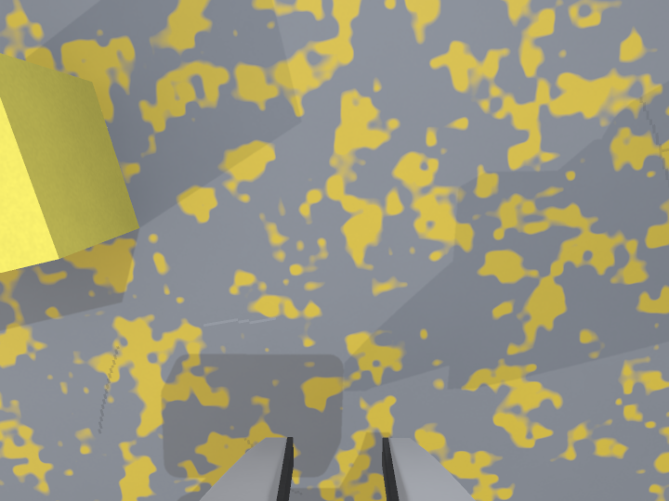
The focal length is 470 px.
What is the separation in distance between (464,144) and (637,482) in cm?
10.6

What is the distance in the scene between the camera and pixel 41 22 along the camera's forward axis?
0.340 ft

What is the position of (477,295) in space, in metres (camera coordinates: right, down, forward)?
(0.036, 0.011, 0.118)

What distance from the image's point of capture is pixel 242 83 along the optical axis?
0.107 metres

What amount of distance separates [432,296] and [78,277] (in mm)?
88

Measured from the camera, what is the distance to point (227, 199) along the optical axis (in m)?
0.112

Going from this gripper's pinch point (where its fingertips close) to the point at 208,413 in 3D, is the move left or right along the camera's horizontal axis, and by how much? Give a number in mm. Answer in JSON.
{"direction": "left", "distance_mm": 34}

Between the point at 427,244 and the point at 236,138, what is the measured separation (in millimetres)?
52

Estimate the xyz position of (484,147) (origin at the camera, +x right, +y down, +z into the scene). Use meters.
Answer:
(0.035, -0.024, 0.110)

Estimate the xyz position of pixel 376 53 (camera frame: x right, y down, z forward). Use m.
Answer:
(0.010, -0.045, 0.106)

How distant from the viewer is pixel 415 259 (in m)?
0.116

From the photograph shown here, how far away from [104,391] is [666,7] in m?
0.163

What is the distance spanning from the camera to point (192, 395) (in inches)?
4.81

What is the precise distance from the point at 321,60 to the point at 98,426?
0.109 m

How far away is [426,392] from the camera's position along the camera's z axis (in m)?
0.123

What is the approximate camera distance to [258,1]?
0.340 feet

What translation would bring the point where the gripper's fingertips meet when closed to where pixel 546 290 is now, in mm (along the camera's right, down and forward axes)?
(53, -36, 9)

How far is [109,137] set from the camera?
10.8cm

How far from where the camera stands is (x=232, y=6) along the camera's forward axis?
0.104m

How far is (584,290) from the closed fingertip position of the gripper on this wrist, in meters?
0.073

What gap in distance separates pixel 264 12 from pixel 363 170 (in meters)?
0.041
